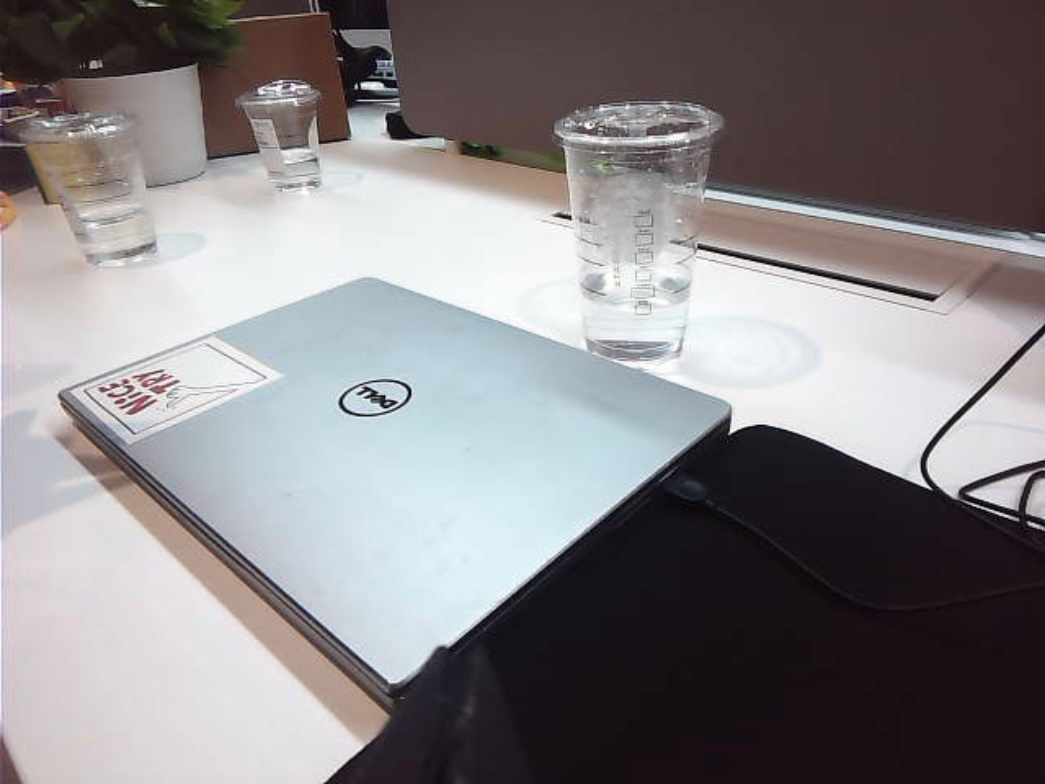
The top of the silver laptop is 2.2cm above the table.
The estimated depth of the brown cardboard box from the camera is 103.6cm.
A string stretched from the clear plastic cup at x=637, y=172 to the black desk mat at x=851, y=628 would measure 24.2cm.
